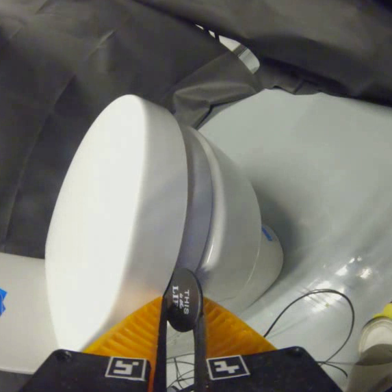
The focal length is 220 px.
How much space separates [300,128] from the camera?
512 millimetres

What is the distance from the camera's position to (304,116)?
1.677 ft

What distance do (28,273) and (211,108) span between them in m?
0.887

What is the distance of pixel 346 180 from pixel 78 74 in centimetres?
95.4

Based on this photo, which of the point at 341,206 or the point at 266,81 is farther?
the point at 266,81

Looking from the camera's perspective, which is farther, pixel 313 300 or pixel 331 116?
pixel 331 116

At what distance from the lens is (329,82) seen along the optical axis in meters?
0.400

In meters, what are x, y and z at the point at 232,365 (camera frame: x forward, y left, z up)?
(0.058, -0.016, -0.073)

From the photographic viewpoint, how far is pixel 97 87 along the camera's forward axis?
0.717 meters

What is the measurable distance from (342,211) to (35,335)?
0.702 m

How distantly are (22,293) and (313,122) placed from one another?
2.846 ft

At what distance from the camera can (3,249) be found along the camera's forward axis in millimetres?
787

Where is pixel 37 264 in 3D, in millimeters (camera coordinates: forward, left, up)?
(446, 421, -202)

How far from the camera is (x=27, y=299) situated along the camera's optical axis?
336mm

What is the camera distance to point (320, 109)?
47.8 centimetres

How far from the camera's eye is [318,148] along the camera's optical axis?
0.459m

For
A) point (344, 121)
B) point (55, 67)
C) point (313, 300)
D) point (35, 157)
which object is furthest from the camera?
point (35, 157)
